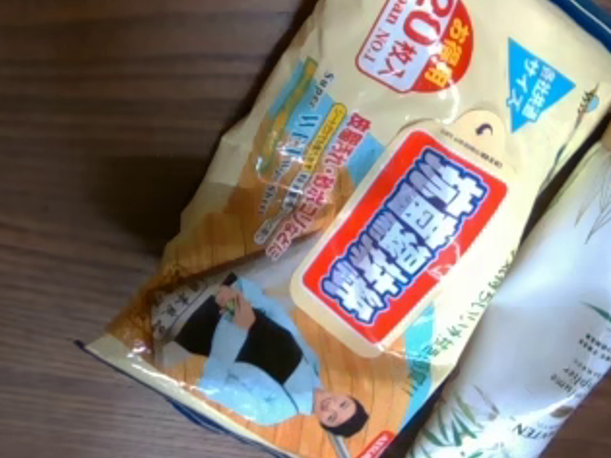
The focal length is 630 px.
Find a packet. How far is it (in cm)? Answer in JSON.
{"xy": [454, 68], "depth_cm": 20.5}
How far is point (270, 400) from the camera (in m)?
0.23
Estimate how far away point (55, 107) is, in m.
0.24
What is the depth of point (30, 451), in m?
0.29
